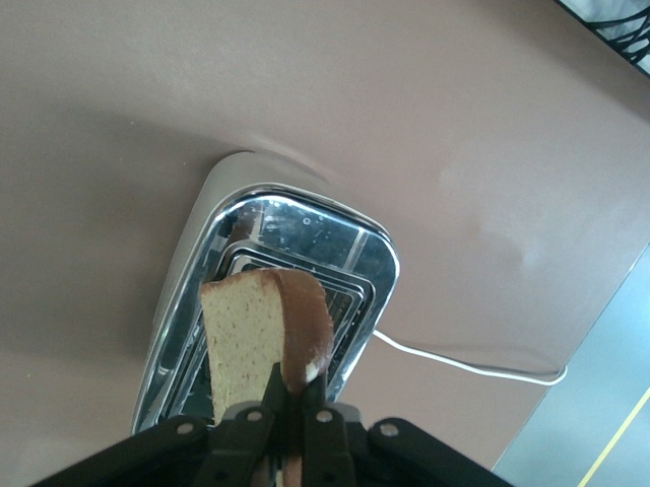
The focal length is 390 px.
Q1. From the camera, how far is the toaster at (297, 229)? Use centimeters. No need to be exact. Don't use digits.
A1. Twenty-seven centimetres

Q2. From the camera, how far is pixel (573, 291)? Use centimeters. No need to be exact. Don't use digits.
A2. Sixty-three centimetres

Q3. From the camera, how far is pixel (439, 199)? Use centimeters. No need to be exact. Don't use digits.
A3. Fifty centimetres

Q4. From the camera, how far is the bread at (266, 340)? Use centimeters. No need to be exact. Don't use digits.
A4. Seventeen centimetres

Q5. From the camera, how far is pixel (399, 149)? Use centimeters. No need to be exact. Don't use digits.
A5. Forty-six centimetres

Q6. From the camera, how far is pixel (192, 166)? Use centimeters. No need to be exact. Don't use digits.
A6. Forty-one centimetres

